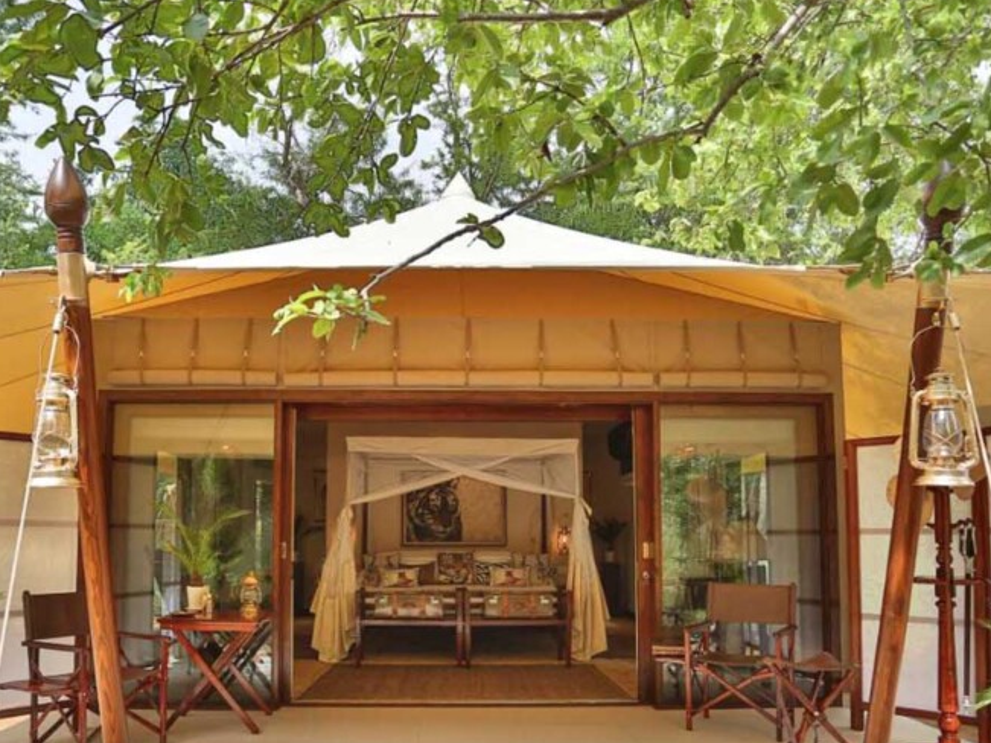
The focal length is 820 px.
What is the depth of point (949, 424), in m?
2.400
